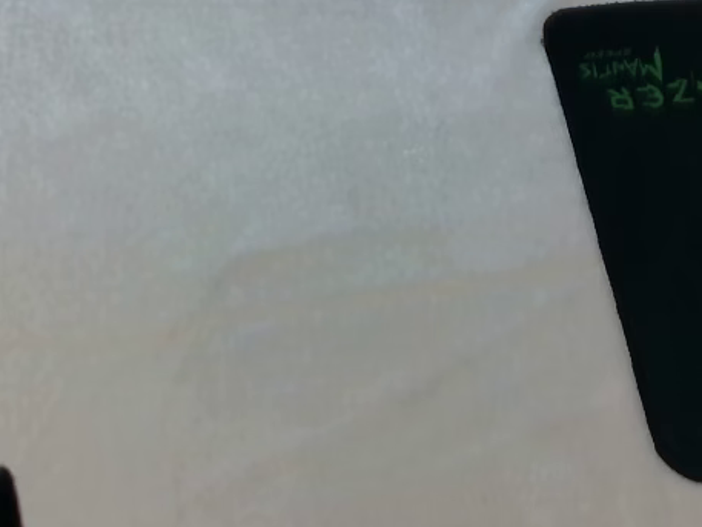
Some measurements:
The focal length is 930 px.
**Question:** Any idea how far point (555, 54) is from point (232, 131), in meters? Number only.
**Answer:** 0.166

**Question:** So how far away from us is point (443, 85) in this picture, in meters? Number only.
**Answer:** 0.461

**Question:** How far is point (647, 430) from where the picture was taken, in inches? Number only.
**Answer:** 14.6

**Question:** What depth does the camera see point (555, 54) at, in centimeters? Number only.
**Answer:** 47.2

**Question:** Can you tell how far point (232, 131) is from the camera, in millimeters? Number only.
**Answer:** 445

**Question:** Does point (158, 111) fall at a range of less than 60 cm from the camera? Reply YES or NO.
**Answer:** YES

